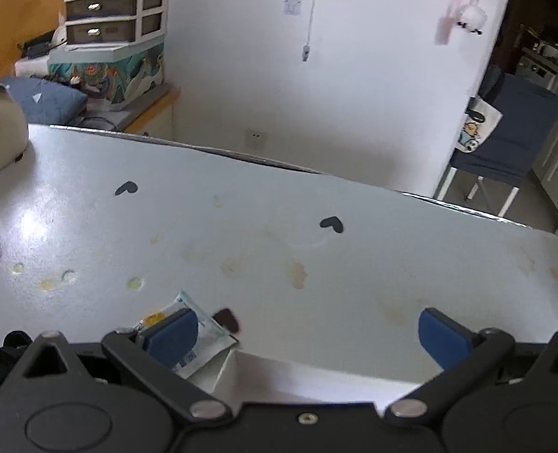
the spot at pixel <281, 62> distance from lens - 110.5 cm
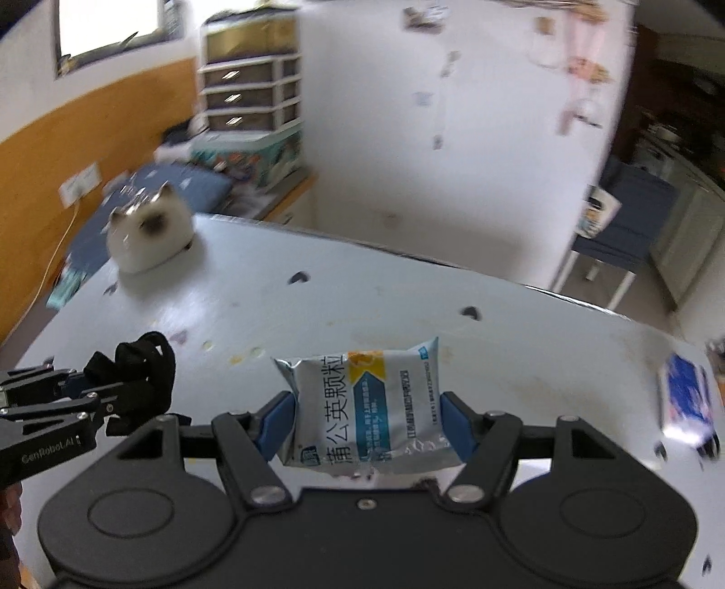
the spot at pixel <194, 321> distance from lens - 43.1 cm
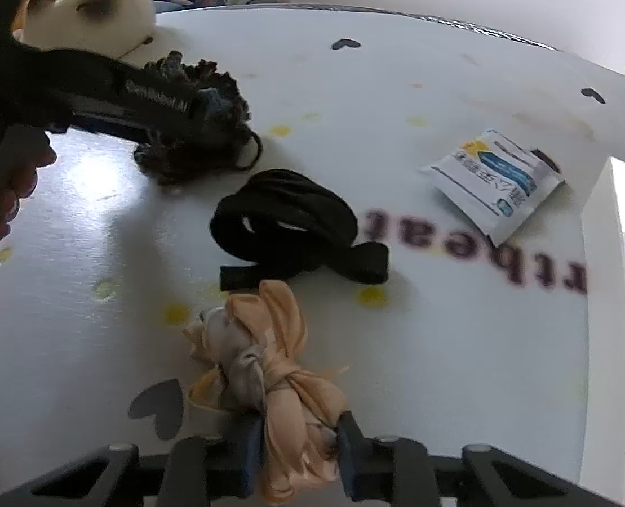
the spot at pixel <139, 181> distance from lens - 27.3 cm
